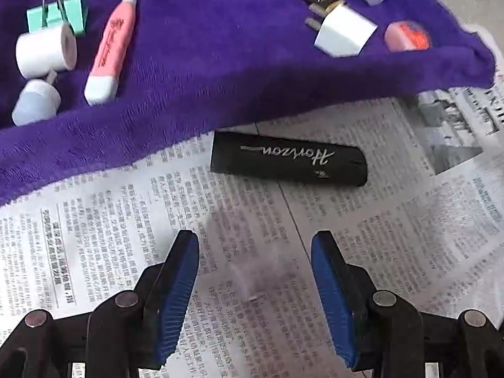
1. In the camera image, which way does the gripper travel when it goes straight from the white tape roll over to the white charger: left or right?
(A) right
(B) left
A
2. When a scanner sweeps this picture from top to bottom, does it reach the small white cap near 36,105 earlier than the pink tube near 109,43?
(A) no
(B) yes
A
3. Someone faces the lens and wants the green binder clip. Starting from the white charger, which way should they reach, their left or right?
(A) left
(B) right
B
4. After flipping this image so left swaps with right, is the white tape roll on the right or left?
(A) left
(B) right
B
5. Putting the black tube near 288,159 into the spot the small white cap near 36,105 currently occupies means moving it which way in the image, right or left?
(A) left
(B) right
A
6. To set a cup at the far left of the pair in the image, next to which object should it go, the pink tube near 109,43 or the black tube near 288,159?
(A) the pink tube
(B) the black tube
A
